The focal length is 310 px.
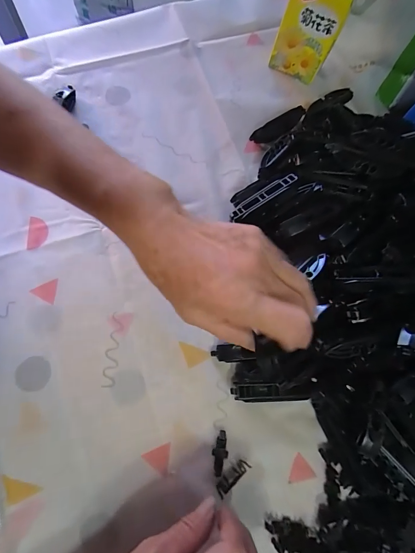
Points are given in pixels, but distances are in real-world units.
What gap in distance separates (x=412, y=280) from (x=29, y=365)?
357mm

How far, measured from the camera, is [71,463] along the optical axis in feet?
0.90

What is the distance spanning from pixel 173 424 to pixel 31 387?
13.8 cm

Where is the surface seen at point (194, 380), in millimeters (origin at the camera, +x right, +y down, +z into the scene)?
(-13, 100, 303)

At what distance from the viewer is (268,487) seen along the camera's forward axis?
0.29 metres

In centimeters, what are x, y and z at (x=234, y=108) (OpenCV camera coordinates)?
(3.4, -21.7, 39.0)

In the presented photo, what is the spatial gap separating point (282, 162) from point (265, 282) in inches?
7.86

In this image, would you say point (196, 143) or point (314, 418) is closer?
point (314, 418)

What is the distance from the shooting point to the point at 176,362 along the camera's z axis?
30.7 centimetres

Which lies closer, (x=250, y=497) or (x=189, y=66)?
(x=250, y=497)

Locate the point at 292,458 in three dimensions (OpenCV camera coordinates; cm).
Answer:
(7.7, 16.7, 29.8)

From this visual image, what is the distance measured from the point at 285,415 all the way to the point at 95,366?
188 millimetres

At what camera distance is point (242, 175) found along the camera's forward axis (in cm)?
37.0

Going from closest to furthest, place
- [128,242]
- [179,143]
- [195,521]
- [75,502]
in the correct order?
[128,242]
[195,521]
[75,502]
[179,143]

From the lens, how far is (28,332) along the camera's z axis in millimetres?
297

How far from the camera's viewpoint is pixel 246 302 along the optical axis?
188 mm

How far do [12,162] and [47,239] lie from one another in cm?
10.9

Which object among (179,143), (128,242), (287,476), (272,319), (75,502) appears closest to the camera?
(272,319)

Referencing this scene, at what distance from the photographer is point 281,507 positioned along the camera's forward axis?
0.29m

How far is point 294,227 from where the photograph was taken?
1.003ft

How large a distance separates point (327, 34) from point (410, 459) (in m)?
0.45

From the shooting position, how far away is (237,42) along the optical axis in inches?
16.45

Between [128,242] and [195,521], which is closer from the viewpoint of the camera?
[128,242]
